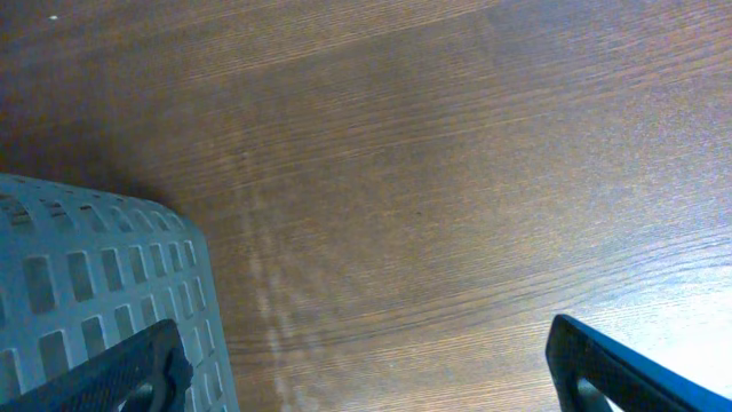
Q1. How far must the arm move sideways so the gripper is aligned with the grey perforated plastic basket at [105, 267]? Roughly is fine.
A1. That's 15 cm left.

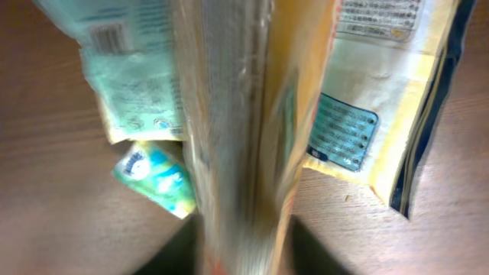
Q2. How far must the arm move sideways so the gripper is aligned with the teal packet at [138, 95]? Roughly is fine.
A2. That's 6 cm left.

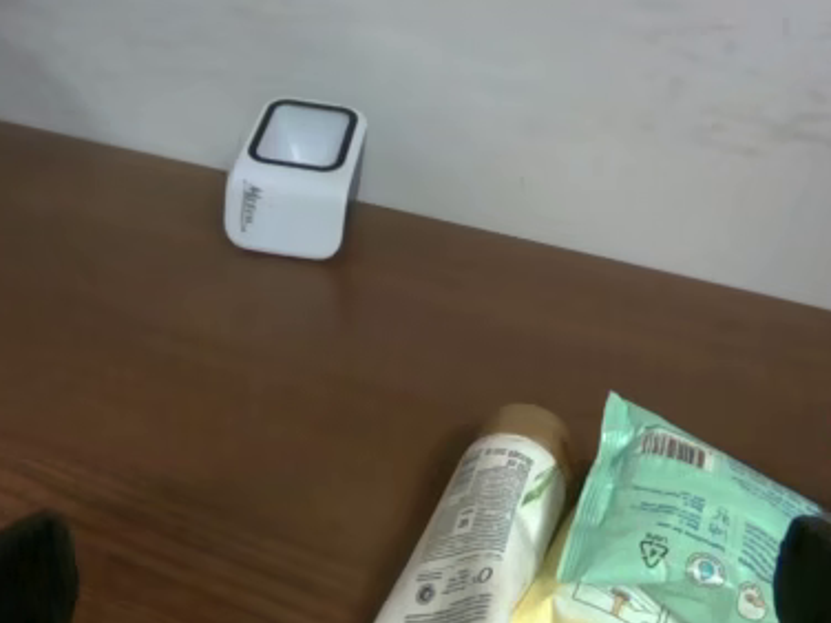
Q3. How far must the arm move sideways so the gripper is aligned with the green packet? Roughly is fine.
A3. That's 9 cm right.

